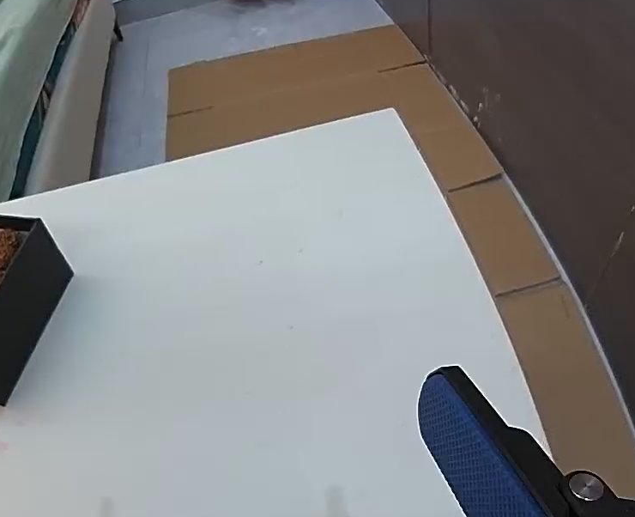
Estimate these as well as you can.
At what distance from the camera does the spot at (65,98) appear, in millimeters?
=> 882 millimeters
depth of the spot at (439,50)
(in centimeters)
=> 113.9 centimeters
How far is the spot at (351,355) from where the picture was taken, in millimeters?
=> 295 millimeters
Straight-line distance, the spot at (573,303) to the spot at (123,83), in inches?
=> 49.5 inches
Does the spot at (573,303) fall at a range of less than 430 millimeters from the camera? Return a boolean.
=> false
